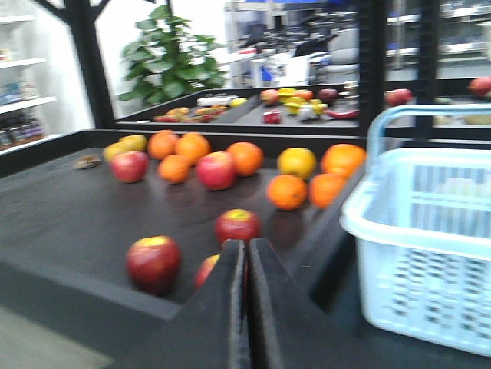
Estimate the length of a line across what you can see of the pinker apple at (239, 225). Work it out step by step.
Actual size ≈ 7.6 cm
Opposite edges: (214, 229), (260, 222)
Size in the image = √((260 − 214)² + (229 − 222)²) = 47 px
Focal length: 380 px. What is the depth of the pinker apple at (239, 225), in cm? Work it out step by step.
Distance from the camera = focal length × actual size / size in the image = 380 × 7.6 / 47 = 61.4 cm
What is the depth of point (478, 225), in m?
0.582
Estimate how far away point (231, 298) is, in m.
0.082
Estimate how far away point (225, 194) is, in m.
0.905
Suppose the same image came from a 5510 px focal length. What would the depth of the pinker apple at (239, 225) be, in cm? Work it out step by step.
Distance from the camera = focal length × actual size / size in the image = 5510 × 7.6 / 47 = 891.0 cm
